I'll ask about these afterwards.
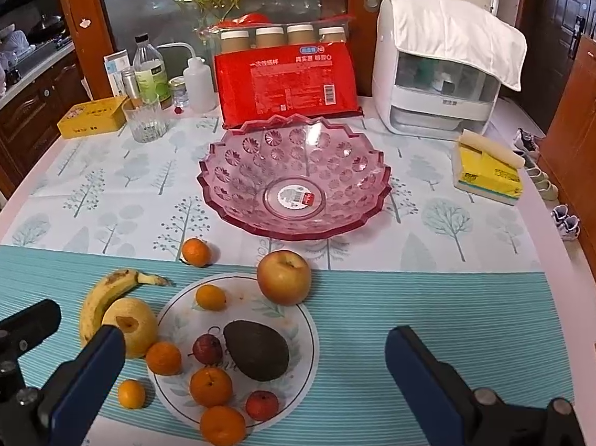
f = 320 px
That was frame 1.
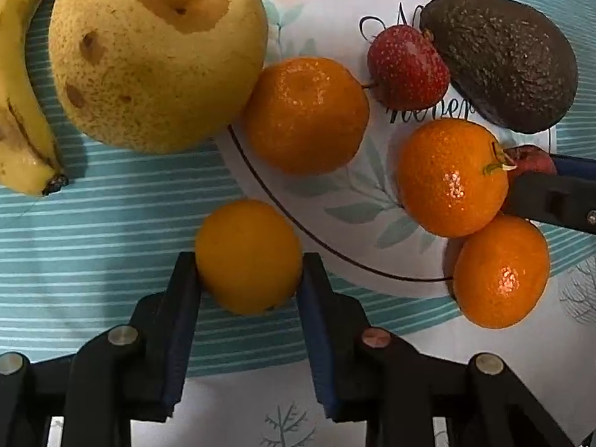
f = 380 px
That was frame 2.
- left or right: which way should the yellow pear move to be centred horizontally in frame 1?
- right
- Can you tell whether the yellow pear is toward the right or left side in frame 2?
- left
